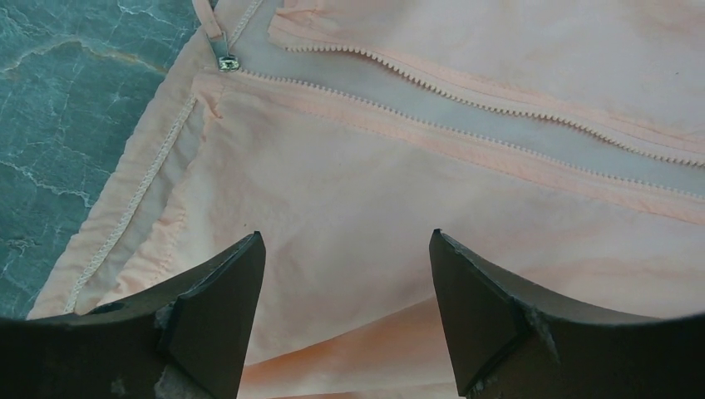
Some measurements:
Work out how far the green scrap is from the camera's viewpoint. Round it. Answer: not in the image
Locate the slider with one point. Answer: 226,62
